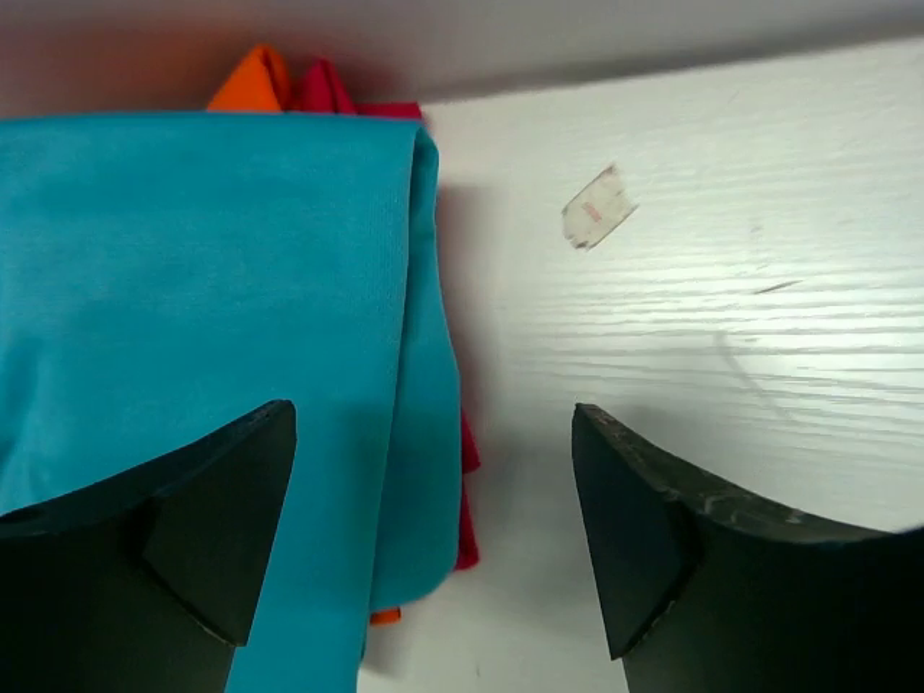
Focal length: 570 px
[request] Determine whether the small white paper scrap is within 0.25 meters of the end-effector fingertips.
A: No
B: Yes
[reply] B
